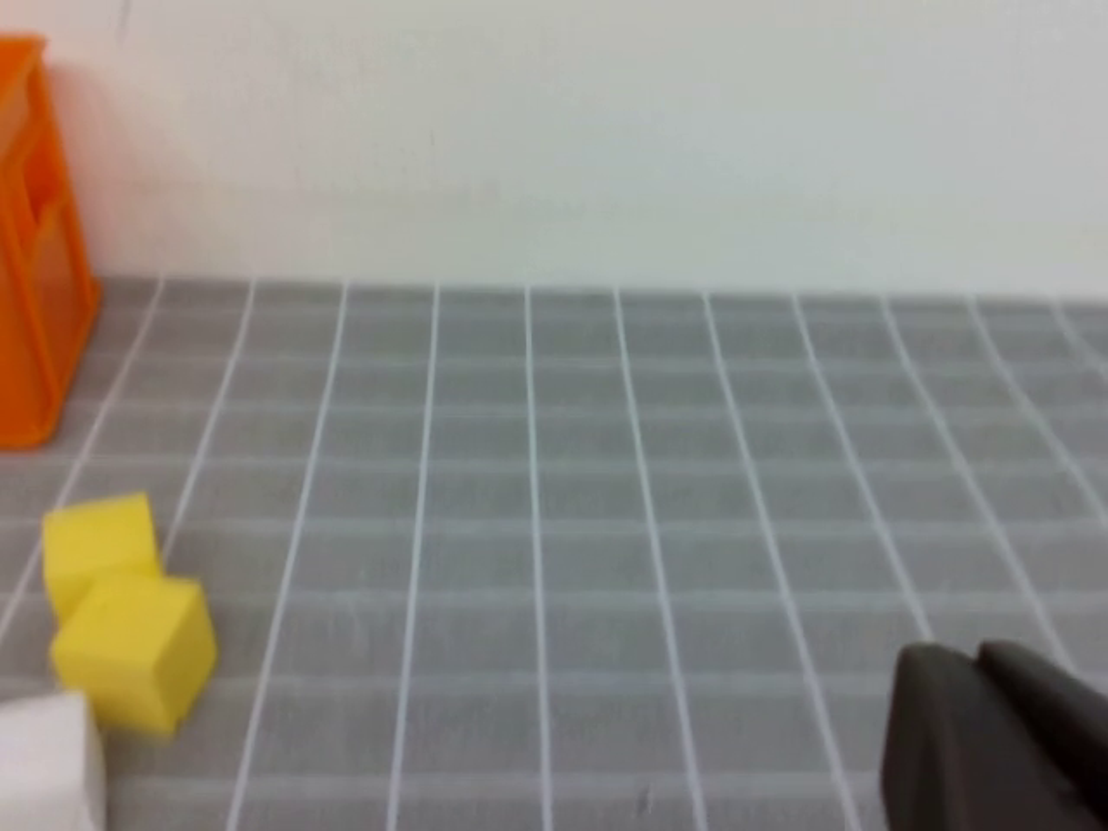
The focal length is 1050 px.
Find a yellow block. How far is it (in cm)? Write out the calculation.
Pixel: (135, 644)
Opposite edges: (81, 602), (199, 688)
Size in the image = sqrt((199 - 81)^2 + (688 - 602)^2) = 146 px
True size ≈ 4.8 cm
Depth = focal length * true size / size in the image = 1050 * 4.8 / 146 = 34.5 cm
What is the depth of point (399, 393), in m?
0.497
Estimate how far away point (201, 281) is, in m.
0.557
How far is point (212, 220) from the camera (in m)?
0.562
